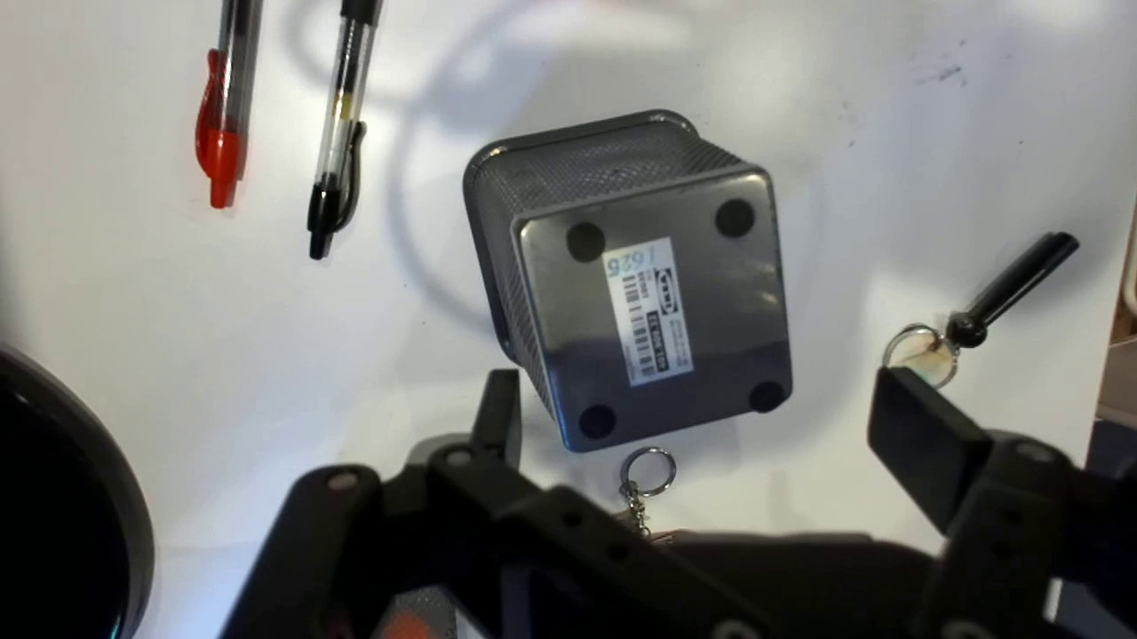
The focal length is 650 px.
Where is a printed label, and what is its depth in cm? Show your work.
Pixel: (641, 272)
Edge pixels: (634, 245), (665, 377)
Span in the image = √((665 − 634)² + (377 − 245)²) = 136 px
Real span ≈ 3.7 cm
Depth = focal length × real span ÷ span in the image = 650 × 3.7 ÷ 136 = 17.7 cm
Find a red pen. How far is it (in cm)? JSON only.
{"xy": [223, 116], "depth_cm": 23.3}
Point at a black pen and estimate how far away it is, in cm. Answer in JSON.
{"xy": [337, 169], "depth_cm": 24.7}
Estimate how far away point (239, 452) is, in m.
0.281
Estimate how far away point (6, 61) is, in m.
0.226
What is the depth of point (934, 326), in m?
0.311
